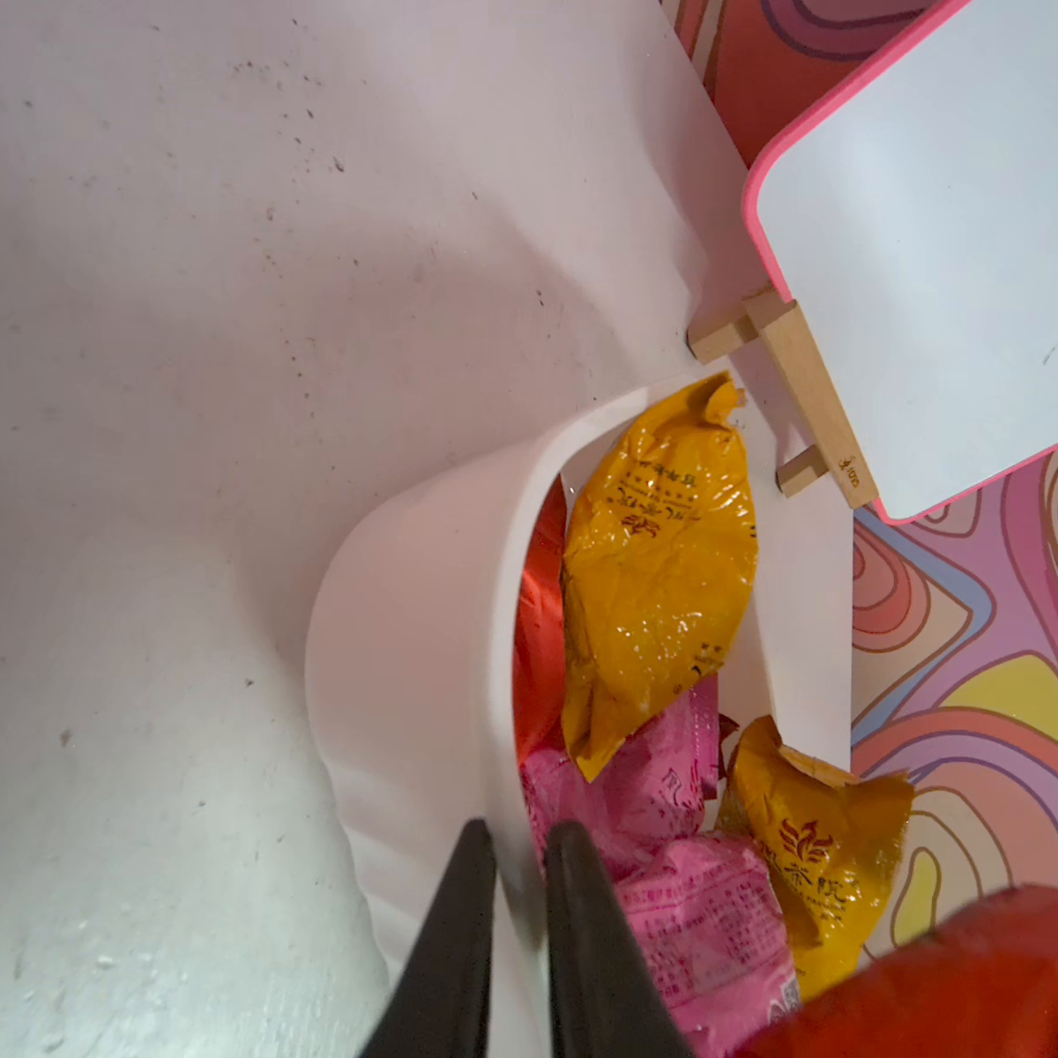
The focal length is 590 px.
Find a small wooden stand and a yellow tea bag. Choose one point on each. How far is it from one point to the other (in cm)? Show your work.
Small wooden stand: at (765, 317), depth ≈ 29.2 cm
Yellow tea bag: at (659, 553), depth ≈ 17.4 cm
Offset across the image ≈ 13.0 cm
Depth offset = 29.2 - 17.4 = 11.8 cm
Total distance = √(offset across the image² + depth offset²) = √(13.0² + 11.8²) = 17.6 cm
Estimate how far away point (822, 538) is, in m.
0.52
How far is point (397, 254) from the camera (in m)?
0.18
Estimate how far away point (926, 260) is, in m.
0.30
